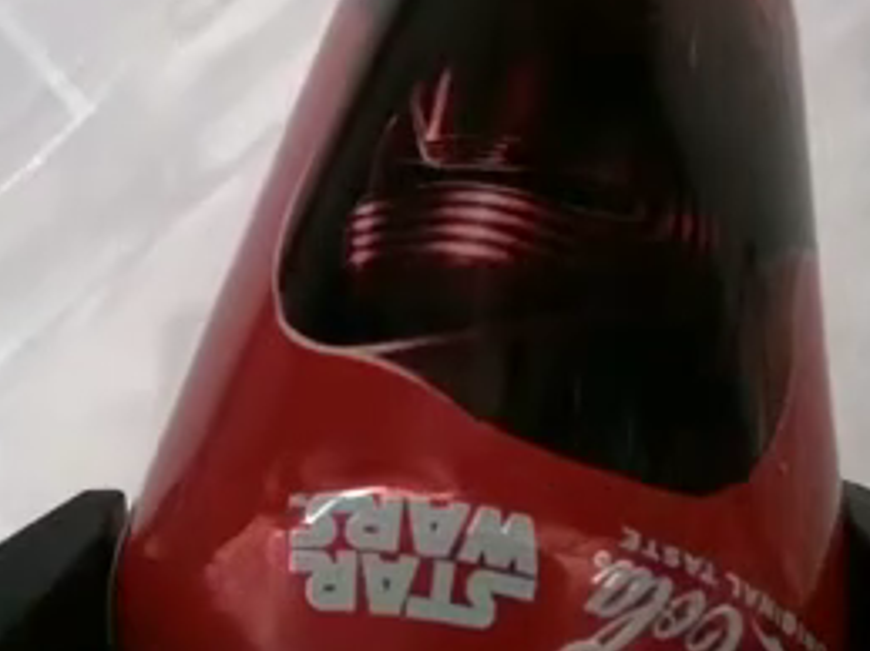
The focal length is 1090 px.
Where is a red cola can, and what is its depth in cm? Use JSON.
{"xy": [478, 605], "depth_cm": 7.5}
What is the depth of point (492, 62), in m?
0.11
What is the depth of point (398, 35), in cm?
11.4
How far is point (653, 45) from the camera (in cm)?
10.7
